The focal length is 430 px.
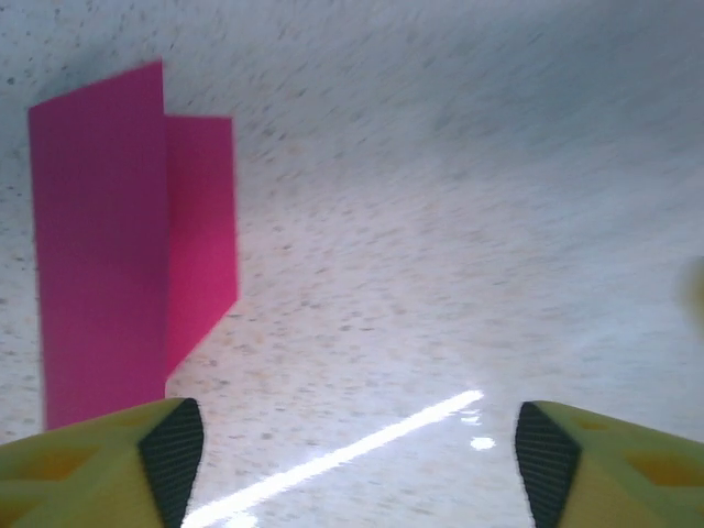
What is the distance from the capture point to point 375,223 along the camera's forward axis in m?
0.241

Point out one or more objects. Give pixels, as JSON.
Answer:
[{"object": "paper plane", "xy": [105, 242]}]

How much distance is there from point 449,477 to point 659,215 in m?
0.220

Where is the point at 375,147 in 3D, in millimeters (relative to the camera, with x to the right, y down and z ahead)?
(13, -65, 240)

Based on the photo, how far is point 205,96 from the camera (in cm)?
22.0

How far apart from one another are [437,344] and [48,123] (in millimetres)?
227

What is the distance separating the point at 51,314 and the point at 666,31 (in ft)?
1.322

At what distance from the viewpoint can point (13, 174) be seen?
202 millimetres

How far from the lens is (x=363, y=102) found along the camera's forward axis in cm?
23.9

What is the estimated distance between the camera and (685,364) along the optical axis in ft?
0.945

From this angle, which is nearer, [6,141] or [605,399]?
[6,141]

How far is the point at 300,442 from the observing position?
0.232 metres

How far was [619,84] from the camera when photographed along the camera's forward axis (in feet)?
0.906

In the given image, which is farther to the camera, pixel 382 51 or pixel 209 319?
pixel 382 51

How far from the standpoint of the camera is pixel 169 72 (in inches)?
8.53

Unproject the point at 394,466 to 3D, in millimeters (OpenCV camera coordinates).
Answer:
(24, 116, 243)

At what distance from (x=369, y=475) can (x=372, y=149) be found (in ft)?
0.602

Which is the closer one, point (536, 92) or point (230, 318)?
point (230, 318)
